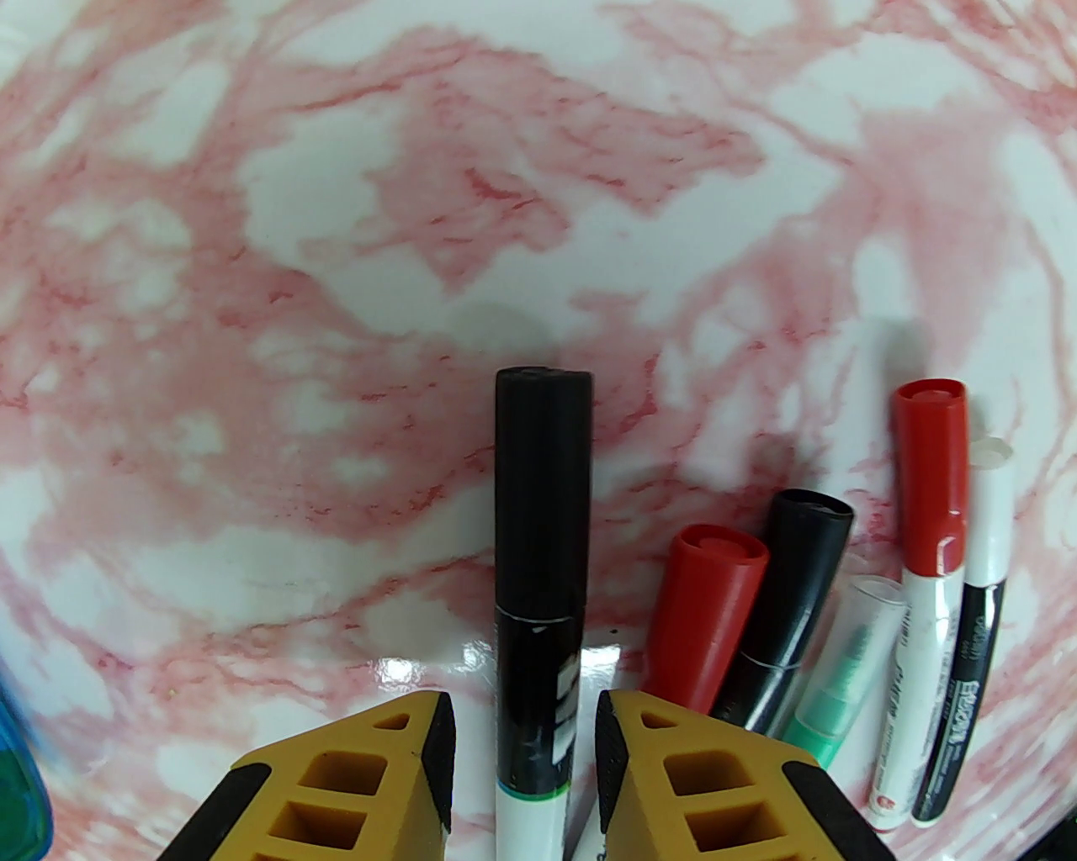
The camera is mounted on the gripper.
Along its longest axis, how long is the long black cap at (543, 404)? [inches] Return JSON.
=> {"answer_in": 1.5}
need width of the long black cap at (543, 404)
[inches] Return JSON.
=> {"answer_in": 0.5}
I'd like the distance from the camera to the red cap at (929, 408). [inches] Return JSON.
=> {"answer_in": 3.2}
